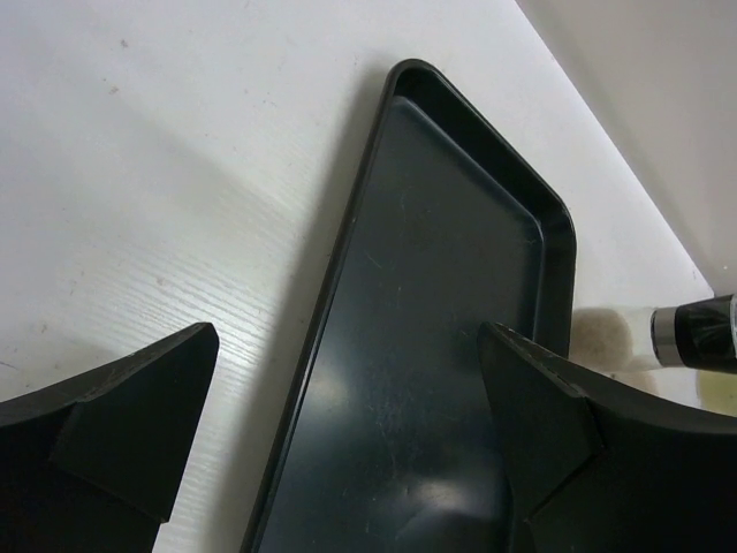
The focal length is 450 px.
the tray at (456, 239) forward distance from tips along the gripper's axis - 15.6 cm
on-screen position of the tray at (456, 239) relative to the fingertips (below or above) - above
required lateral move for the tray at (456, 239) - right
